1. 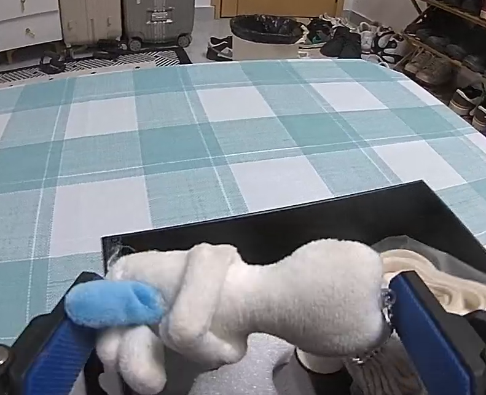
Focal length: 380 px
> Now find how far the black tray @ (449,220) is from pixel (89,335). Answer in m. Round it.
0.18
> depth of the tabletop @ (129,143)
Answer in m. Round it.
0.34
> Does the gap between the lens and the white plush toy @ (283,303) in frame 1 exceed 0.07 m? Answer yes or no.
yes
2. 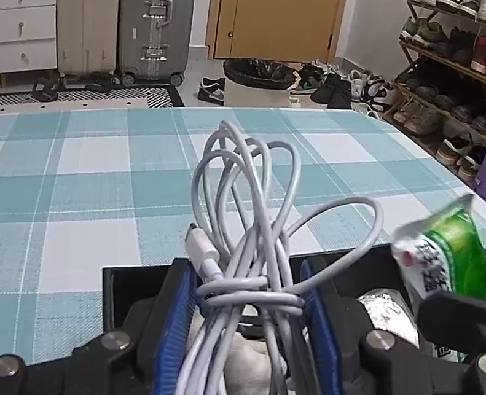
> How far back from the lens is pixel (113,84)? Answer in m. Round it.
1.71
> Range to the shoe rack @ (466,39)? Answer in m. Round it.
1.30
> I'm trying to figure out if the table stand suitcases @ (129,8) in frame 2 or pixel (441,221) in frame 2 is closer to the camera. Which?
pixel (441,221) in frame 2
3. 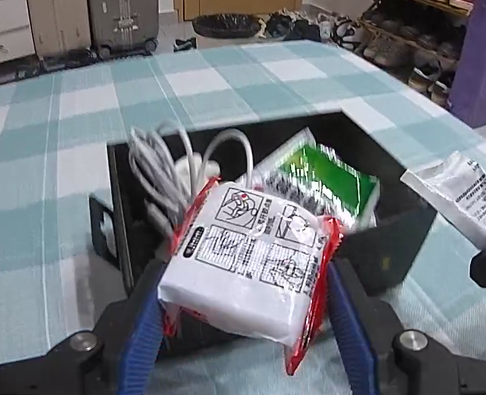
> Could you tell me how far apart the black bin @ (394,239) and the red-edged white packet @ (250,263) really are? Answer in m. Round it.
0.12
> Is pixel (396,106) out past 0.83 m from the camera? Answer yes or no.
no
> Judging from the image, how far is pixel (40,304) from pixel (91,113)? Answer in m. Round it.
0.27
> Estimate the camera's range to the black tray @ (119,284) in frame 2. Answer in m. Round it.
0.16
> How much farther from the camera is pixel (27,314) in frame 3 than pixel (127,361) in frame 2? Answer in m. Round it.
0.13
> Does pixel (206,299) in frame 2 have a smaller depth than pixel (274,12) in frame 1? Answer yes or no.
yes
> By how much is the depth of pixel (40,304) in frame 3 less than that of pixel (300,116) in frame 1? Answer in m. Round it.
0.19
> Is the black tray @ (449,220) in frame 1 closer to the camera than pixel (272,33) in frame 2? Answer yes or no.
yes
